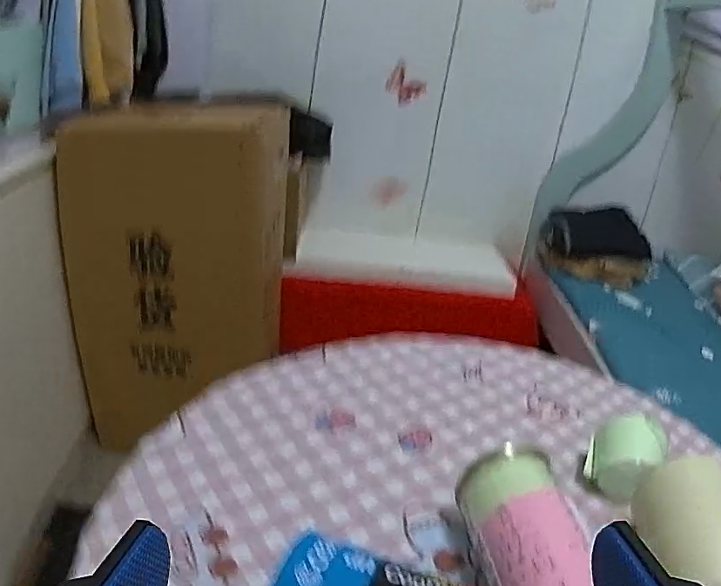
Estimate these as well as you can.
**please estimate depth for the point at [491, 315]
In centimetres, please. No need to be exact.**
148

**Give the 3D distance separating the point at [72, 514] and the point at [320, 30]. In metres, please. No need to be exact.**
1.49

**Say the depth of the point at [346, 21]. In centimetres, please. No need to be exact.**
148

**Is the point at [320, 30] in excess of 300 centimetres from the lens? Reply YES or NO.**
NO

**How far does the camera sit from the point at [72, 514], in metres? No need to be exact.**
1.05

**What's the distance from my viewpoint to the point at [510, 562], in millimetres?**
249

